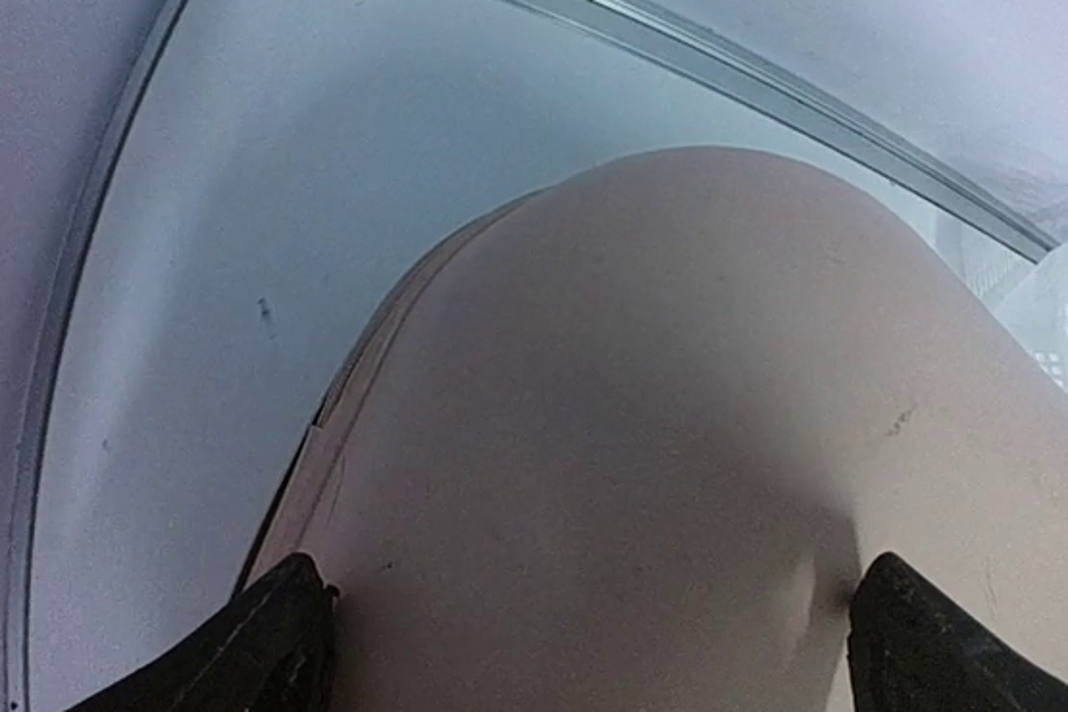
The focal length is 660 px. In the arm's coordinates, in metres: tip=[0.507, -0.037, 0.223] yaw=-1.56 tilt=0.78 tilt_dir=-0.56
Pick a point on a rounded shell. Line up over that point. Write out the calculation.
Rounded shell: pixel (732, 449)
Going straight down, the gripper lands at: (593, 602)
Error right in the image ≈ 0.025 m
Error up in the image ≈ 0.023 m
Image right, in the arm's axes = (cos(yaw), sin(yaw)) = (cos(-1.56), sin(-1.56)) = (0.011, -1.000)
Image up, in the arm's axes = (-sin(yaw), cos(yaw)) = (1.000, 0.011)
Move = error right × image right + error up × image up = 0.025 × (0.011, -1.000) + 0.023 × (1.000, 0.011) = (0.023, -0.025) m
New position = tip + move = (0.507, -0.037) + (0.023, -0.025) = (0.530, -0.062) m
Distance to move = √(0.023² + (-0.025)²) = 0.034 m
Already lined up (within 0.02 m)? 0.034 ≥ 0.02, so no
